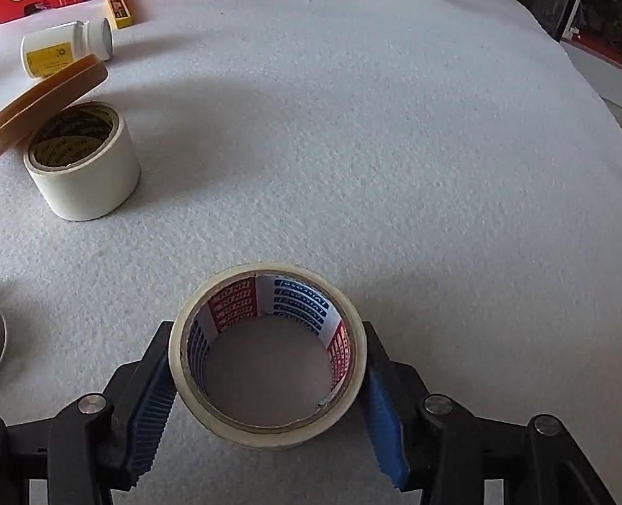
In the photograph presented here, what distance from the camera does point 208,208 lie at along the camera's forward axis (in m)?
0.154

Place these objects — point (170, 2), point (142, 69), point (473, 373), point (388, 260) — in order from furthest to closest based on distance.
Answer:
point (170, 2)
point (142, 69)
point (388, 260)
point (473, 373)

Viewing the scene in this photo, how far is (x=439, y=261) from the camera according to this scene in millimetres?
152

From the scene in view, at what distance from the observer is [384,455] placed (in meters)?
0.077

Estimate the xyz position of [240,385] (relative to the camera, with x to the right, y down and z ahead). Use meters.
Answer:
(-0.022, 0.044, 0.118)

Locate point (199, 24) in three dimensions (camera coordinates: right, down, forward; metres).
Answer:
(-0.082, -0.176, 0.247)

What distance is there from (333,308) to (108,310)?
83 mm

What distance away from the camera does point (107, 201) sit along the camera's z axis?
0.467 feet

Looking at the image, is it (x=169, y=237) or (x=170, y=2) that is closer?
(x=169, y=237)

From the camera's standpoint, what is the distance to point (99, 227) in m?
0.144

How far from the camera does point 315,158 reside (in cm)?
17.5

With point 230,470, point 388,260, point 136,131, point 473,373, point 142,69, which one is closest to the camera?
point 230,470

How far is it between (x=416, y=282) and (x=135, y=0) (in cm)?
35.2

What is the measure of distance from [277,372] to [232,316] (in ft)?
0.079

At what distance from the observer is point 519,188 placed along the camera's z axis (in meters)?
0.181

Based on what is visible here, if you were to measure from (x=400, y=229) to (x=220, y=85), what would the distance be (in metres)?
0.132

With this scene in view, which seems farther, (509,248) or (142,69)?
(142,69)

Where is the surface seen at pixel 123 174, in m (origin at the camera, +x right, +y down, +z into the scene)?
(-0.078, -0.032, 0.144)

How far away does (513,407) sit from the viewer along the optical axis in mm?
121

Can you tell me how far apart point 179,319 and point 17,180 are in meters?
0.139

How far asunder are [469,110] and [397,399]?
0.196 meters

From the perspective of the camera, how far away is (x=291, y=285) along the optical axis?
11.3 centimetres

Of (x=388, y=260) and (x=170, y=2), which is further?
(x=170, y=2)
